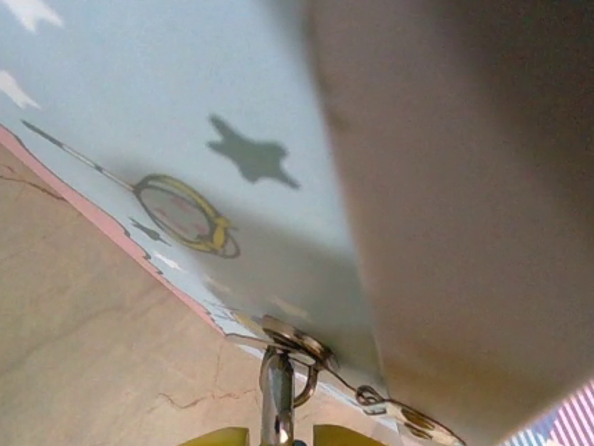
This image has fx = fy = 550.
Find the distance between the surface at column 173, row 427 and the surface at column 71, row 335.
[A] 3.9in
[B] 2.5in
B
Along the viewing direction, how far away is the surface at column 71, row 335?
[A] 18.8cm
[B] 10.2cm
B
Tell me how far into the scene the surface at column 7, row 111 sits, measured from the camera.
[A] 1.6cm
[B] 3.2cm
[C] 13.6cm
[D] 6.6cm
D
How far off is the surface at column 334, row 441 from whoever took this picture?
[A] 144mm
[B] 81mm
B
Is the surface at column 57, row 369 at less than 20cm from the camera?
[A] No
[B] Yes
B
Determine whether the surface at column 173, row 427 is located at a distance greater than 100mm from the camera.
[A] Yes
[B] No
A
